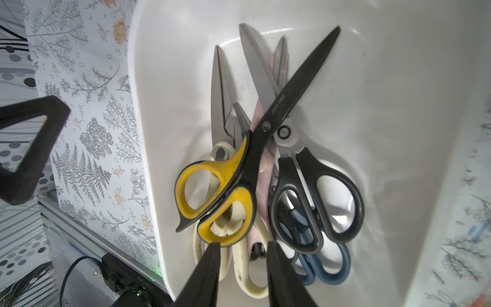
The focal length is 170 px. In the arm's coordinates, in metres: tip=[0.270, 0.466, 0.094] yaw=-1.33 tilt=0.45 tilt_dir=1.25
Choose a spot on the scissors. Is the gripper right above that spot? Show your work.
Scissors: at (265, 127)
Where the gripper would land: (267, 205)
Gap right in the image ≈ -0.003 m
Gap up in the image ≈ 0.060 m
Image right, in the arm's axes = (cos(yaw), sin(yaw)) = (cos(-1.33), sin(-1.33)) = (0.238, -0.971)
Image up, in the arm's axes = (-sin(yaw), cos(yaw)) = (0.971, 0.238)
Move = gap right × image right + gap up × image up = -0.003 × (0.238, -0.971) + 0.060 × (0.971, 0.238) = (0.058, 0.017) m
Target = tip + move = (0.270, 0.466) + (0.058, 0.017) = (0.328, 0.483) m
Distance to move = √(0.058² + 0.017²) = 0.060 m
Lined up (within 0.02 m)? 0.060 ≥ 0.02, so no
